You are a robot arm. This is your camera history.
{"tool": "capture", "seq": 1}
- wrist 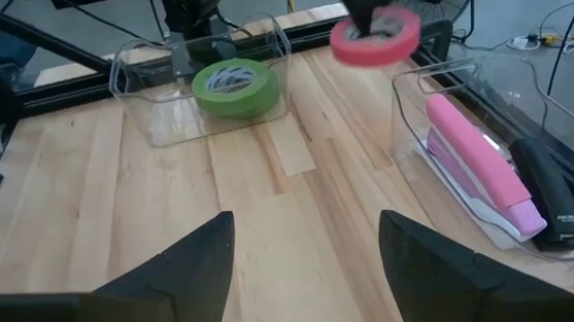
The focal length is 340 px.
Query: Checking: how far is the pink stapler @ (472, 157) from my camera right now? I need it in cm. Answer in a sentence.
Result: It's 35.2 cm away.
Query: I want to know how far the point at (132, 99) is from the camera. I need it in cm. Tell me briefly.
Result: Maybe 43.5 cm.
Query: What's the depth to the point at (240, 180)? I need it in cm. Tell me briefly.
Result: Roughly 44.7 cm from the viewpoint.
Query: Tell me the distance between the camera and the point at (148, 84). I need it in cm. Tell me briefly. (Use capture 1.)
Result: Depth: 62.5 cm.
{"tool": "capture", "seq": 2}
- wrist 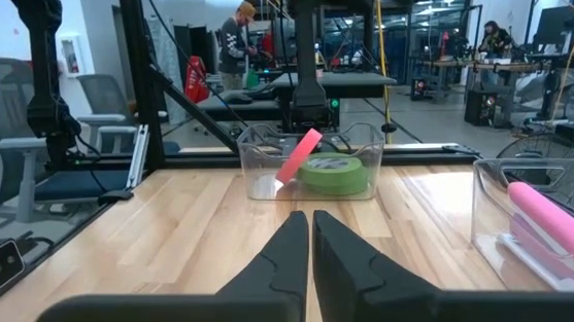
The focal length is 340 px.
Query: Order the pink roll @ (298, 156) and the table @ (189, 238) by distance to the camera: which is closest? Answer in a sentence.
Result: The nearer one is the table.
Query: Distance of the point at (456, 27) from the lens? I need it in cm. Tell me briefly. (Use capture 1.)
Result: Around 237.0 cm.
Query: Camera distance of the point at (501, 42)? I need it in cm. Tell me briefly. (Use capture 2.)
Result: About 469.1 cm from the camera.
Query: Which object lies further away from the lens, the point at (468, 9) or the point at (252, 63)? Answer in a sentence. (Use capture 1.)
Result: The point at (468, 9) is farther.
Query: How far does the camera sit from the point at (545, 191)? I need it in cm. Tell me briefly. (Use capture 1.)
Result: Roughly 34.0 cm from the viewpoint.
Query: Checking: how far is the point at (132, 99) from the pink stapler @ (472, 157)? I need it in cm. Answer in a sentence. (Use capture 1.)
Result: The distance is about 41.4 cm.
